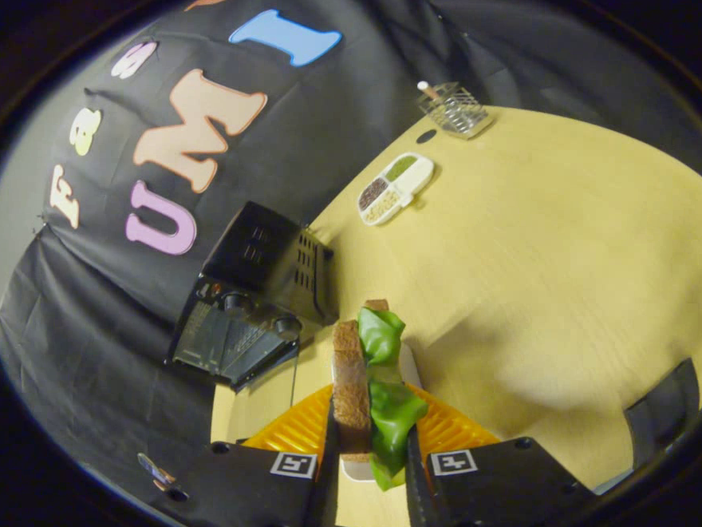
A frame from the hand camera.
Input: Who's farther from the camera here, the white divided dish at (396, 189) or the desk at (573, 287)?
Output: white divided dish
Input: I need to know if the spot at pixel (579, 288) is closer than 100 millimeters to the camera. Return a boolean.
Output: False
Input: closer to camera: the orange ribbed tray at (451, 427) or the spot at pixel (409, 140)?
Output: orange ribbed tray at (451, 427)
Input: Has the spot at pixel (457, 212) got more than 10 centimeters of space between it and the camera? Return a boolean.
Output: True
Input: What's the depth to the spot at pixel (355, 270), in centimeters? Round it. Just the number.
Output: 44
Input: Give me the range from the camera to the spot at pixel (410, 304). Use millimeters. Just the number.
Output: 310
